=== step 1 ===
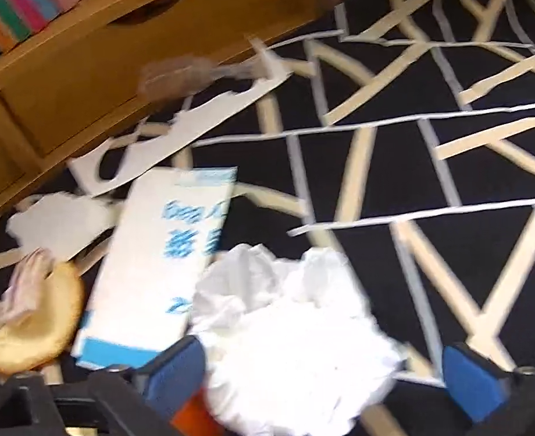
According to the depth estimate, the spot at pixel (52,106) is 10 inches from the camera.
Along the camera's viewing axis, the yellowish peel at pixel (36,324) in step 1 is 8 inches out.
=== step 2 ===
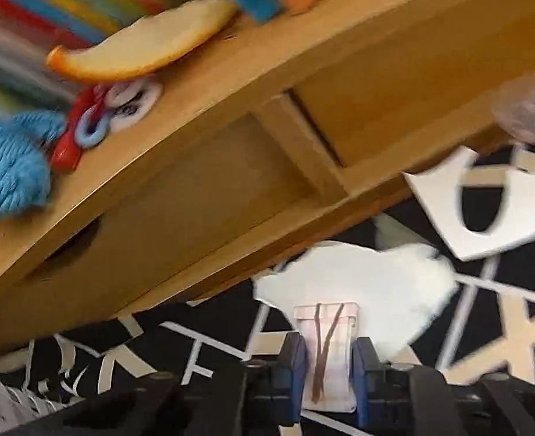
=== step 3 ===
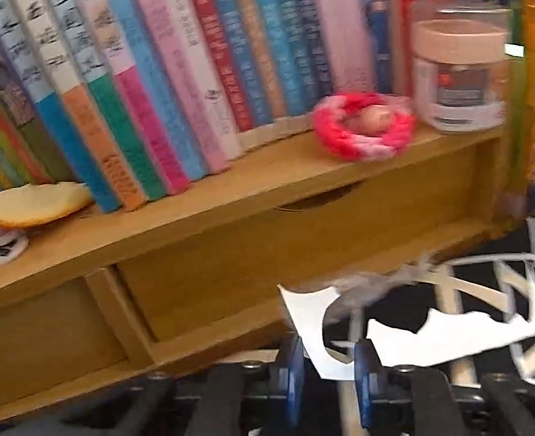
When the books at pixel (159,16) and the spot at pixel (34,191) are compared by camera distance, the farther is the spot at pixel (34,191).
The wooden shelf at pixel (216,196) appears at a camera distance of 8 inches.
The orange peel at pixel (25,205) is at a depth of 8 inches.
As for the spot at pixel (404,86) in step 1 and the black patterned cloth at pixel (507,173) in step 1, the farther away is the spot at pixel (404,86) in step 1.
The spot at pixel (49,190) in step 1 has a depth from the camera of 10 inches.
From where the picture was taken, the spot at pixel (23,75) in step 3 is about 6 inches away.
